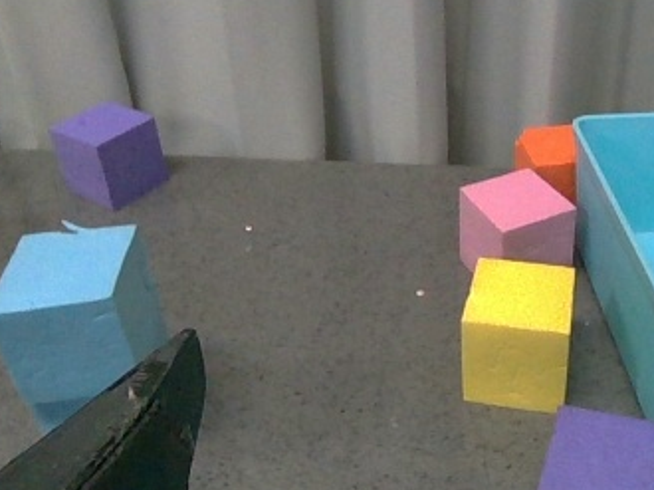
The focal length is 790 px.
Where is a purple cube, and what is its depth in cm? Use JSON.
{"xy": [109, 149], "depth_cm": 62.1}
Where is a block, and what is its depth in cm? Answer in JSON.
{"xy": [611, 471], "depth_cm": 34.3}
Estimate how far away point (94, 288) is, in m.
0.374
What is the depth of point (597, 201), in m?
0.502
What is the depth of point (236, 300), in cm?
53.9
